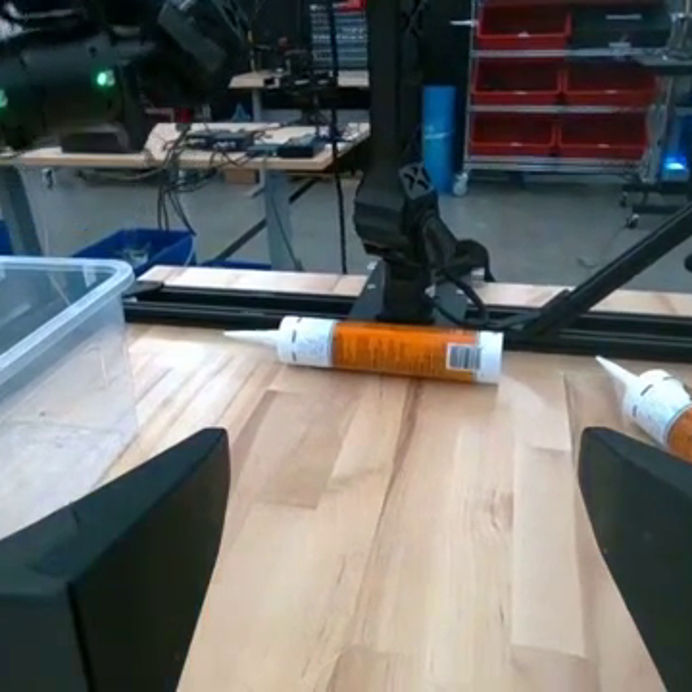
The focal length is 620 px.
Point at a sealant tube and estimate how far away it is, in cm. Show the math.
Position in the image: (371, 346)
Edge pixels: (362, 370), (365, 324)
Apparent size = √((365 - 362)² + (370 - 324)²) = 46 px
True size ≈ 4.5 cm
Depth = focal length · true size / apparent size = 620 · 4.5 / 46 = 60.7 cm
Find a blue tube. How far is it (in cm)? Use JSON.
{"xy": [439, 95], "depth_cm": 412.8}
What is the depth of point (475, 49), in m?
4.14
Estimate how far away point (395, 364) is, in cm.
60.0
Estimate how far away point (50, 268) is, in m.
0.50
